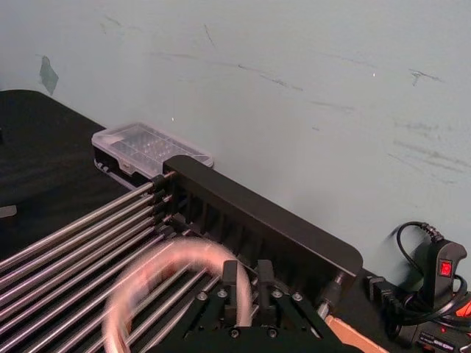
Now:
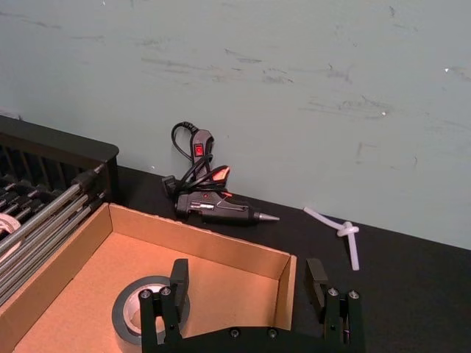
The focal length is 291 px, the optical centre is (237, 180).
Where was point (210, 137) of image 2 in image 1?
[464, 255]
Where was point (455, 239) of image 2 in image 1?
out of view
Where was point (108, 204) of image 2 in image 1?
[331, 318]
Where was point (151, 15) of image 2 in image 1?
[438, 97]
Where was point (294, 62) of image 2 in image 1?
out of view
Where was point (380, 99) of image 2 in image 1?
out of view
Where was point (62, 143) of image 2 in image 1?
[294, 231]
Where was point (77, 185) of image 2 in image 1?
[325, 306]
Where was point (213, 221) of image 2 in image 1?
out of view
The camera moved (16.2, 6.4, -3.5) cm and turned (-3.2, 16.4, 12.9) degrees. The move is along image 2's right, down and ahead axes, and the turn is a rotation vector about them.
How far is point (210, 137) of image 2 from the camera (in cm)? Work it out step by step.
In image 1: (464, 255)
Lens distortion: small
With the camera's turn undone = (464, 255) rotated by (3.2, -16.4, -12.9) degrees = (358, 192)
Parallax in x = 358 - 210 = 148 px
Pixels from centre = 358 - 237 = 121 px
Depth = (focal length * move right - pixels from centre * move ahead) / parallax = (291 * 16.2 - 121 * (-3.5)) / 148 = (4714.2 - (-423.5)) / 148 = 5137.7 / 148 = 34.7 cm
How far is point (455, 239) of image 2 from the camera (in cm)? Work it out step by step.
In image 1: out of view, so can't triangulate
Depth by eye: about 36.2 cm
